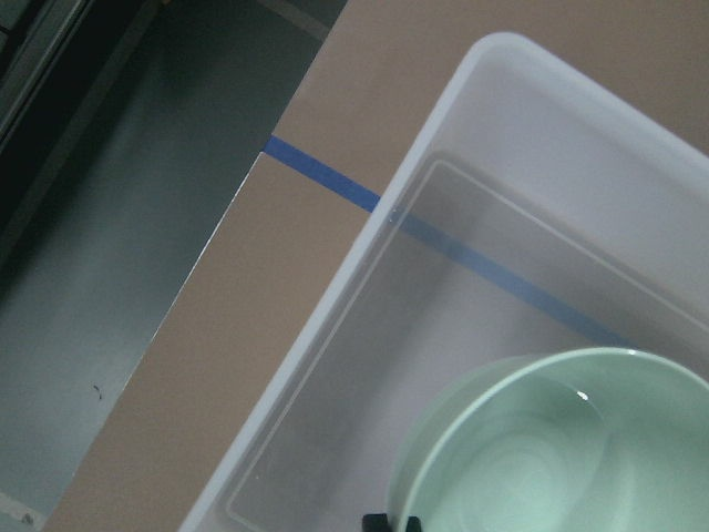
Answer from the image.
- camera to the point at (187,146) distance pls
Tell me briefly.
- Close to 1062 mm.
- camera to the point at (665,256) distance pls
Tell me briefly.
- Close to 250 mm.
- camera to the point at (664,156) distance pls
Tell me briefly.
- Close to 175 mm.
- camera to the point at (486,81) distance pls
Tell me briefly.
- Close to 188 mm.
